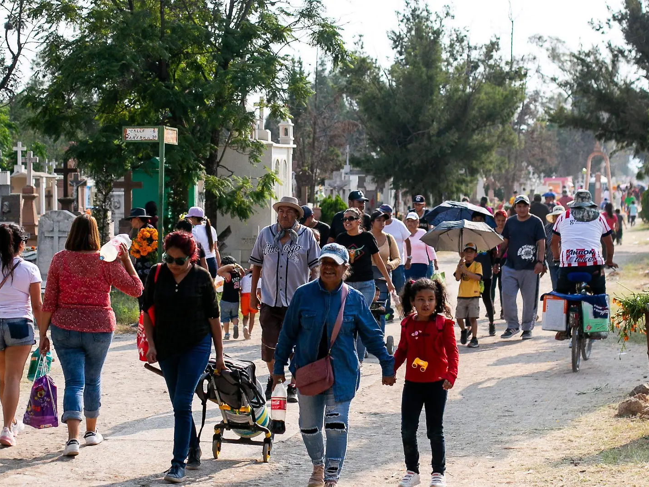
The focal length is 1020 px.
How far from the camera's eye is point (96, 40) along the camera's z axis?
69.0 ft

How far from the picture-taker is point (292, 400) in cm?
919

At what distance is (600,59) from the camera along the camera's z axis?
103 ft

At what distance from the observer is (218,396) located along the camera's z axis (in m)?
7.08

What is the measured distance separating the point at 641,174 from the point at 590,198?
2408cm

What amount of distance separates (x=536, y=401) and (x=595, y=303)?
202 cm

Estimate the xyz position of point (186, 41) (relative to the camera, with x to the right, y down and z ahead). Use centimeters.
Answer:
(-284, -416, 2112)

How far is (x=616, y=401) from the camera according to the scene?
9007 mm

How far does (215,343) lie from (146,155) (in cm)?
1494

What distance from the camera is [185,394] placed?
6440 millimetres

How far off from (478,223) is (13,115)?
59398mm

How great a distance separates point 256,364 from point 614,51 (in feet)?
75.5

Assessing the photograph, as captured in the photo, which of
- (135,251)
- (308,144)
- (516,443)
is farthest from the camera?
(308,144)

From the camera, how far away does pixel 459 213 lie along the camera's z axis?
15.6 m

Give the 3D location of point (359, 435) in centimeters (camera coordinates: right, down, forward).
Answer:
(28, 151, 807)

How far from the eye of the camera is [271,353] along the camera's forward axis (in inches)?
357

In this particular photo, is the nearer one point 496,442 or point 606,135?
point 496,442

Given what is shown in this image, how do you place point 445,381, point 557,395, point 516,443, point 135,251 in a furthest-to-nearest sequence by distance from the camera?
point 135,251
point 557,395
point 516,443
point 445,381

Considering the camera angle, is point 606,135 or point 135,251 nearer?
point 135,251

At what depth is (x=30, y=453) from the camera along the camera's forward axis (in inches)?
281

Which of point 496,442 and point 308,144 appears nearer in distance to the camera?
point 496,442

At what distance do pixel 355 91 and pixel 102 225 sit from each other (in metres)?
19.2

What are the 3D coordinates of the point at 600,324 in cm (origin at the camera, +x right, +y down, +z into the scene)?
(295, 87, 1093)
